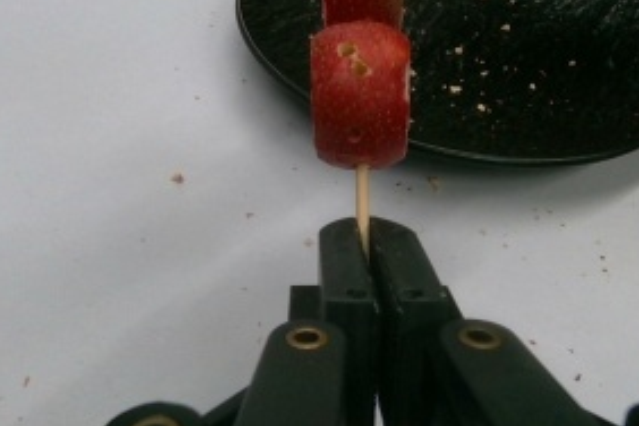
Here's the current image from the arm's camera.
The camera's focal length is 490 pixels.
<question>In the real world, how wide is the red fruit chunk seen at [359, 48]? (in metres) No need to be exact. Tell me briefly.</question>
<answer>Just about 0.02 m.</answer>
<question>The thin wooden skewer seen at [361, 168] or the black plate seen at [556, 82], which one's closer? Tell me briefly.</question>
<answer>Closer: the thin wooden skewer</answer>
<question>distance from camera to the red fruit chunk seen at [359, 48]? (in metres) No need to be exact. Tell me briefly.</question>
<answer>0.09 m, roughly.</answer>
